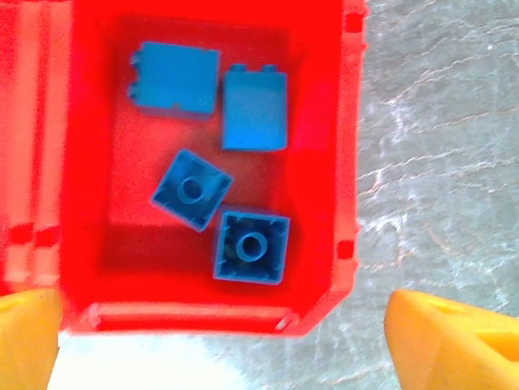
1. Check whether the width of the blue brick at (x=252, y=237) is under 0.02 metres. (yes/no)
No.
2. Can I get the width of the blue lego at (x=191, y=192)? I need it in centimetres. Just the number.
3.1
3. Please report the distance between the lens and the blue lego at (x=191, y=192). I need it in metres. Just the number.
0.193
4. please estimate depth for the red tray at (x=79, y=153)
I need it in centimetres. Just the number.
14.9
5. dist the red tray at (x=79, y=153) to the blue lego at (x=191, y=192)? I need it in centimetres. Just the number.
6.3
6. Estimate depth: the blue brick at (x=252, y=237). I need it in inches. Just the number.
7.1
